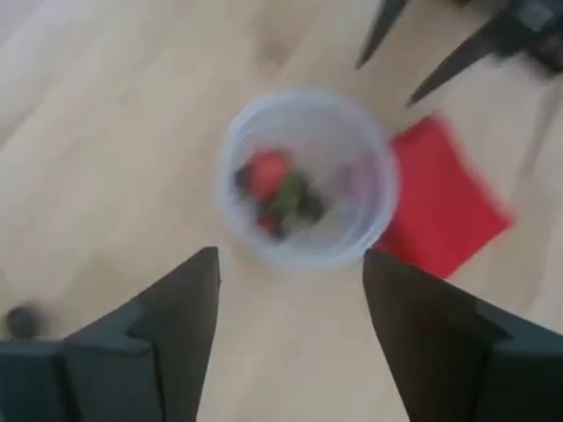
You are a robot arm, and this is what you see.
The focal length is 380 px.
farther object (pixel x=492, y=142 | pixel x=481, y=46): pixel x=492, y=142
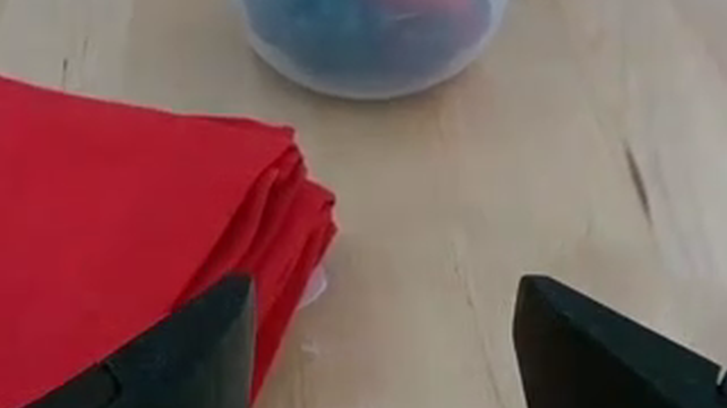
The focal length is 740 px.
farther object (pixel x=671, y=357 | pixel x=227, y=159): pixel x=227, y=159
